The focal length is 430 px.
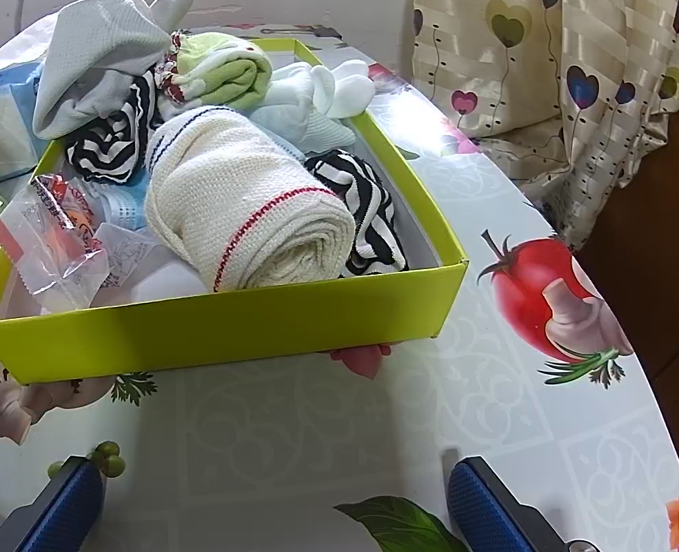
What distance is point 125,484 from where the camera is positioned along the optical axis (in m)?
0.097

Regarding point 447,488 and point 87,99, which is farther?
point 87,99

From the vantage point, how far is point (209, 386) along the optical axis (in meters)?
0.124

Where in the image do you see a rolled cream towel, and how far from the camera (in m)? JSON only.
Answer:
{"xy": [254, 219], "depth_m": 0.102}

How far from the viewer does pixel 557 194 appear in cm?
80.1

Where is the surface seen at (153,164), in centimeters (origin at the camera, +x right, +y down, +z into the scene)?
(-5.8, -3.8, 12.5)

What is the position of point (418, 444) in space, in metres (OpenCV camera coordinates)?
(0.025, 0.049, 0.119)

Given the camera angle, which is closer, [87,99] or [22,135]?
[87,99]

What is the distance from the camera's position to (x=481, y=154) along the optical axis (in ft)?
0.787

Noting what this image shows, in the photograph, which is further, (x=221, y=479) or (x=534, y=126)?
(x=534, y=126)

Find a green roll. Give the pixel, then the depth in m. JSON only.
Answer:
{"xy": [230, 70], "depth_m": 0.169}

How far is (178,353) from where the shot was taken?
119 millimetres

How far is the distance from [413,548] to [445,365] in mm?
63

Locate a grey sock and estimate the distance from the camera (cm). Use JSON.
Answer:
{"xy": [99, 56], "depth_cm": 15.0}

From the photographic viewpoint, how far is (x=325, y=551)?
0.093m

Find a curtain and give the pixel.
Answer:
[585,12]

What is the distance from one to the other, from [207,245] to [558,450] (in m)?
0.128

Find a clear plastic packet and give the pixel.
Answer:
[54, 243]

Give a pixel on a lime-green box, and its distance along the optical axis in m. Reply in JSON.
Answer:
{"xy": [220, 326], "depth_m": 0.113}

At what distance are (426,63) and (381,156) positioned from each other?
1.607 ft

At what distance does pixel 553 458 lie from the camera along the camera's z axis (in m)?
0.119

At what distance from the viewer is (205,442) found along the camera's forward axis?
0.363ft

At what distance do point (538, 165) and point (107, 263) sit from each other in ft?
2.055
